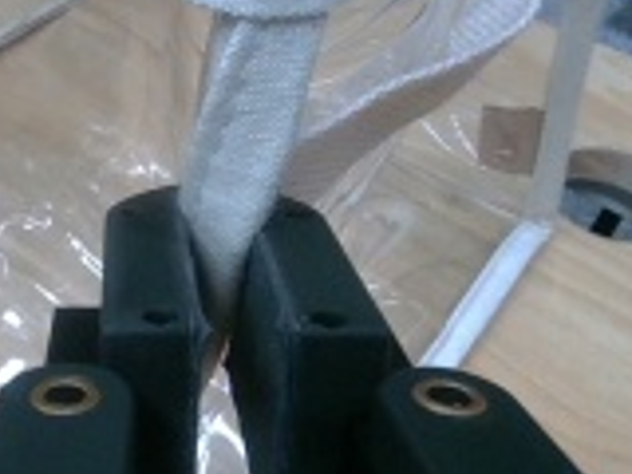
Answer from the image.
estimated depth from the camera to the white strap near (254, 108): 9 centimetres
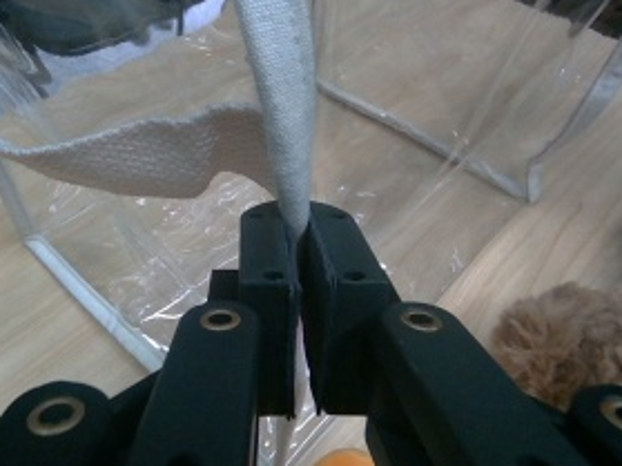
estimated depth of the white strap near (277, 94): 9 centimetres
